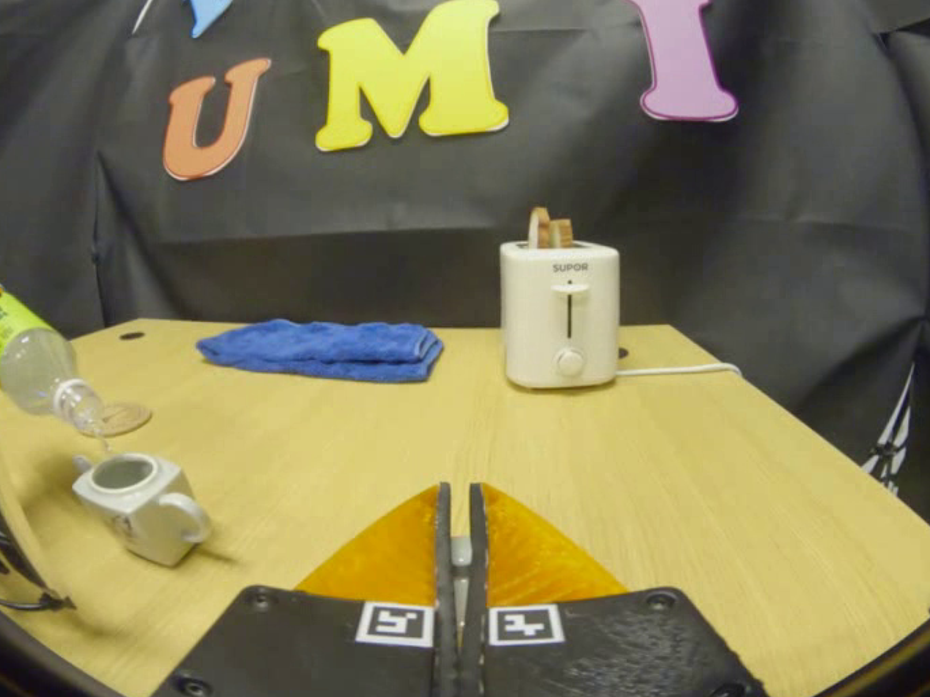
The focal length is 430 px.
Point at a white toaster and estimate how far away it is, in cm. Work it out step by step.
Pixel: (556, 279)
Endpoints: (502, 315), (619, 315)
Size in pixels = 619 − 502 = 117 px
Real size ≈ 12.4 cm
Distance = focal length × real size ÷ size in pixels = 430 × 12.4 ÷ 117 = 45.6 cm
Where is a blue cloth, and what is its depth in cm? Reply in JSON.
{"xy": [382, 353], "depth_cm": 52.8}
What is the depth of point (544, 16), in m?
0.572
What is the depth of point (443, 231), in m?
0.682
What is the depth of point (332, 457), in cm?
32.1
